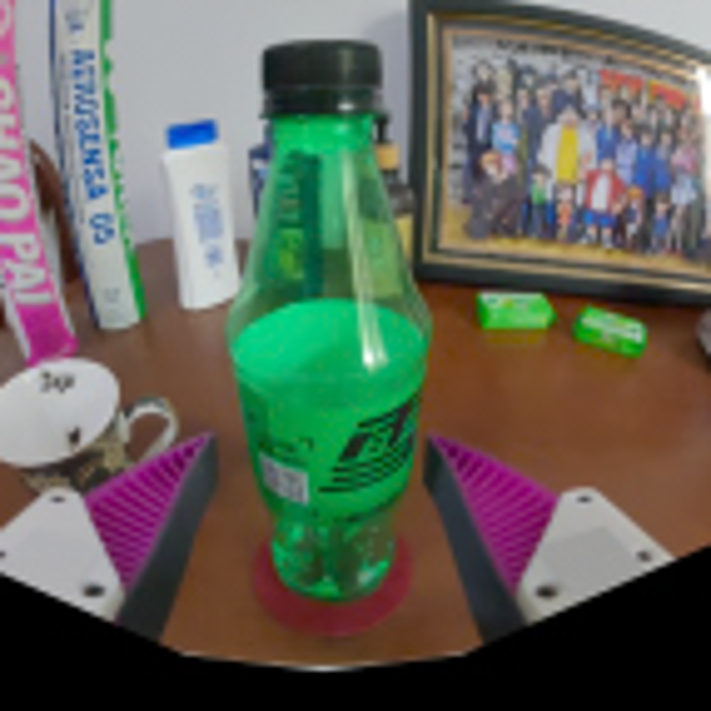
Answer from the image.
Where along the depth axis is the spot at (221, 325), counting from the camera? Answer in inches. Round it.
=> 18 in
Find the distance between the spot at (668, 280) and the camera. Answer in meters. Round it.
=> 0.46 m
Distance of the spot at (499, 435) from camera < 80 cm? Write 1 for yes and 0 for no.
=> 1
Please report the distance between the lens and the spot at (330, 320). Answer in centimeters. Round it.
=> 11 cm
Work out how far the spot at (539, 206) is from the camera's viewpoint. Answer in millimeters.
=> 467 mm
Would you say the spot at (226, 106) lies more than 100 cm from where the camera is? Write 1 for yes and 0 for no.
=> 0
